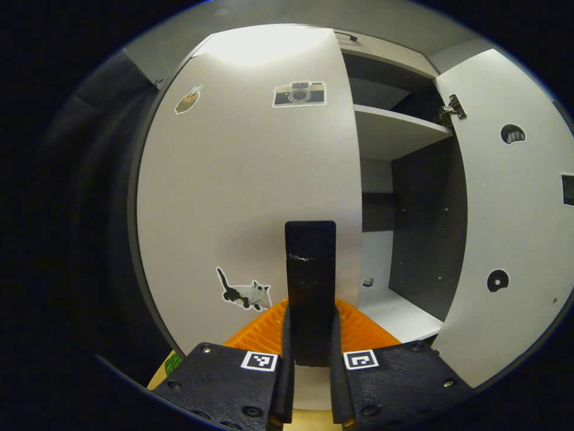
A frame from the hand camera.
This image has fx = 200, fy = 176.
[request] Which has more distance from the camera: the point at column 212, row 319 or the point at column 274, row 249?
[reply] The more distant is the point at column 212, row 319.
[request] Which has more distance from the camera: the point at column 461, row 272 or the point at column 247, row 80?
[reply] The more distant is the point at column 461, row 272.
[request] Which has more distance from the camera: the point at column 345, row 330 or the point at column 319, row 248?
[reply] The more distant is the point at column 319, row 248.
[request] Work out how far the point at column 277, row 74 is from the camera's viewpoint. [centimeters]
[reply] Somewhere near 16 cm.
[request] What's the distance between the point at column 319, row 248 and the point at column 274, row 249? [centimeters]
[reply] Estimated: 5 cm.
